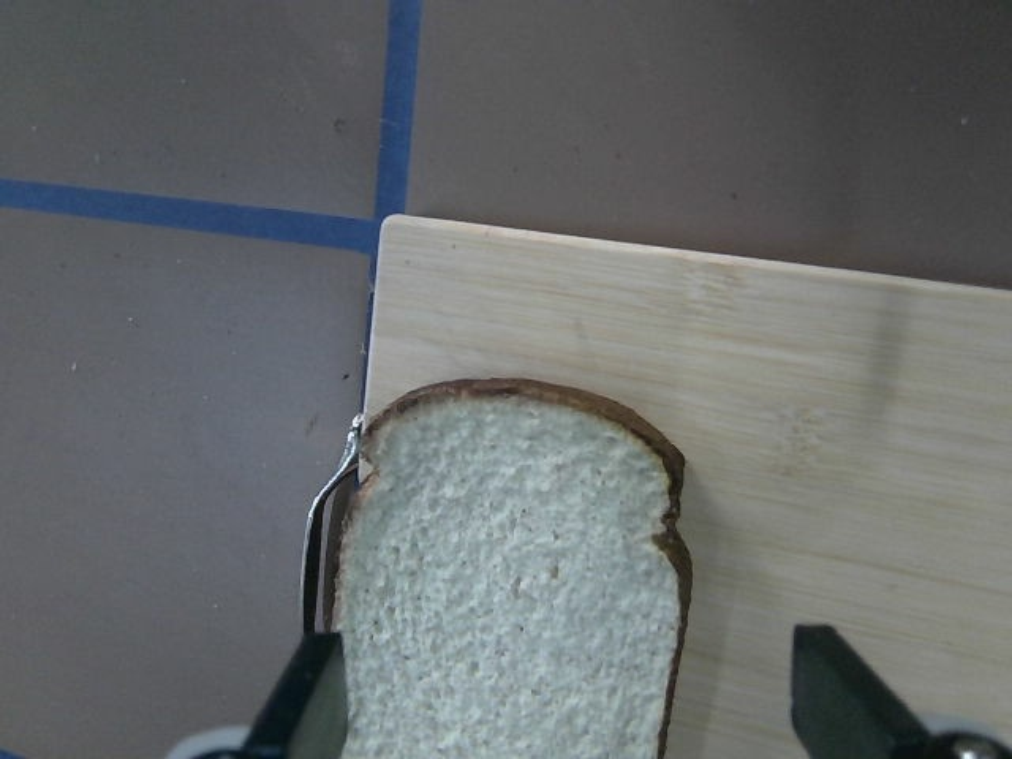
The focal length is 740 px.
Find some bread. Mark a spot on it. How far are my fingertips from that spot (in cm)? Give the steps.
Where the fingertips would meet: at (563, 644), depth: about 16.0 cm
Bread: at (511, 607), depth: about 20.7 cm
Forward = object depth - fingertip depth = 20.7 - 16.0 = 4.7 cm
Right of the fingertips: about -1.1 cm
Down from the fingertips: about 0.7 cm
Distance = sqrt(forward^2 + right^2 + down^2) = sqrt(4.7^2 + (-1.1)^2 + 0.7^2) = 4.9 cm
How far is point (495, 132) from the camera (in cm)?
21.2
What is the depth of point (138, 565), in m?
0.273
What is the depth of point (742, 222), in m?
0.198
